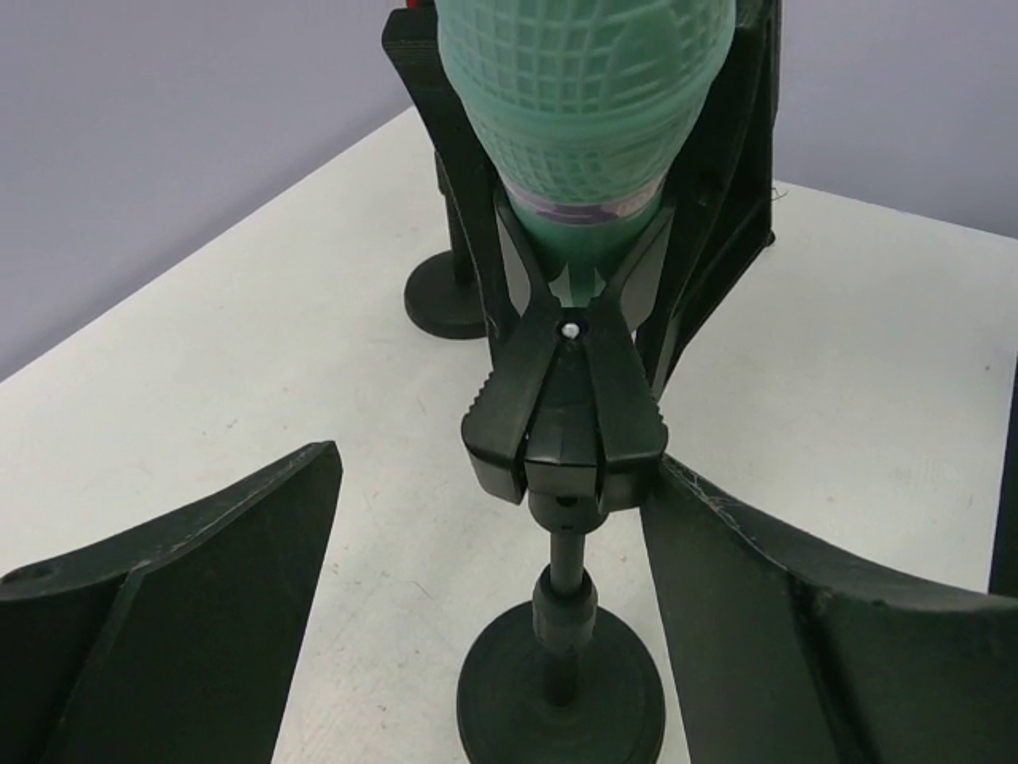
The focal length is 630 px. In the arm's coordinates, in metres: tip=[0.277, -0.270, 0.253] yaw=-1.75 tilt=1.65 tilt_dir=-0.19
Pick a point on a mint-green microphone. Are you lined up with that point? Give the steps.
Mint-green microphone: pixel (581, 91)
Where the gripper would land, going straight down: (517, 733)
Error right in the image ≈ 0.021 m
Error up in the image ≈ 0.014 m
Image right, in the arm's axes = (cos(yaw), sin(yaw)) = (cos(-1.75), sin(-1.75)) = (-0.178, -0.984)
Image up, in the arm's axes = (-sin(yaw), cos(yaw)) = (0.984, -0.178)
Move = error right × image right + error up × image up = 0.021 × (-0.178, -0.984) + 0.014 × (0.984, -0.178) = (0.010, -0.023) m
Goal = tip + move = (0.277, -0.270) + (0.010, -0.023) = (0.287, -0.293) m
Length of the move = √(0.010² + (-0.023)²) = 0.025 m
Lined up (within 0.02 m)? 0.025 ≥ 0.02, so no
